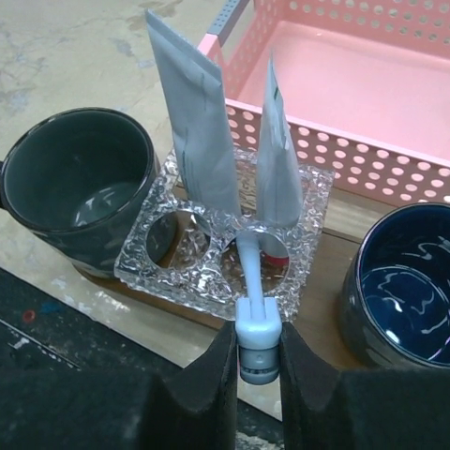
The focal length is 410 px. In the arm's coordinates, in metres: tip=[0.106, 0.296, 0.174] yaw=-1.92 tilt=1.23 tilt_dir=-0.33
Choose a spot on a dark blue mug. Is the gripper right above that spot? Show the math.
Dark blue mug: pixel (437, 305)
Spot straight below the gripper: (260, 330)
Offset right in the image: about 0.110 m
Offset up in the image: about 0.044 m
Image right, in the arm's axes = (cos(yaw), sin(yaw)) = (cos(-1.92), sin(-1.92)) = (-0.342, -0.940)
Image up, in the arm's axes = (-sin(yaw), cos(yaw)) = (0.940, -0.342)
Move = offset right * image right + offset up * image up = 0.110 * (-0.342, -0.940) + 0.044 * (0.940, -0.342) = (0.004, -0.118) m
Goal = tip + move = (0.106, 0.296) + (0.004, -0.118) = (0.110, 0.178) m
Distance to move = sqrt(0.004^2 + (-0.118)^2) = 0.118 m
Lined up (within 0.02 m)? 0.118 >= 0.02, so no
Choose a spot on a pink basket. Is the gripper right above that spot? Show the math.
Pink basket: pixel (387, 63)
Spot straight below the gripper: (260, 330)
Offset right in the image: about 0.125 m
Offset up in the image: about 0.314 m
Image right, in the arm's axes = (cos(yaw), sin(yaw)) = (cos(-1.92), sin(-1.92)) = (-0.342, -0.940)
Image up, in the arm's axes = (-sin(yaw), cos(yaw)) = (0.940, -0.342)
Move = offset right * image right + offset up * image up = 0.125 * (-0.342, -0.940) + 0.314 * (0.940, -0.342) = (0.252, -0.225) m
Goal = tip + move = (0.106, 0.296) + (0.252, -0.225) = (0.358, 0.071) m
Distance to move = sqrt(0.252^2 + (-0.225)^2) = 0.338 m
Lined up (within 0.02 m)? 0.338 >= 0.02, so no
